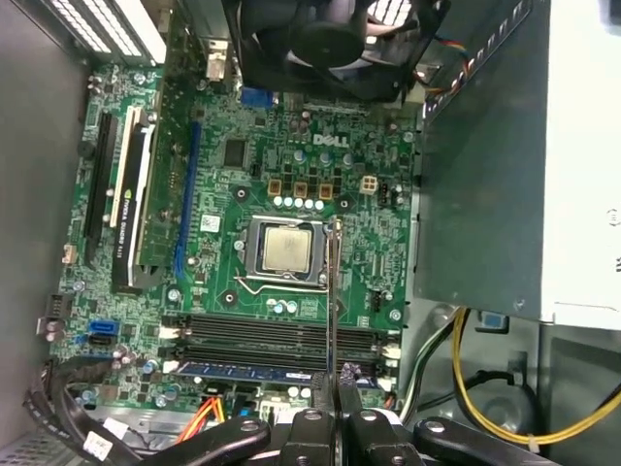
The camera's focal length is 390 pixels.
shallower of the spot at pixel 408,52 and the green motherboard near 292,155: The spot at pixel 408,52
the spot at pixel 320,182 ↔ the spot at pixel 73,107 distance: 18.6 cm
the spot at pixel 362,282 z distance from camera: 27.7 cm
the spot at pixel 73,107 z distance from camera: 27.3 cm
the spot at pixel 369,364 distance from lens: 26.5 cm
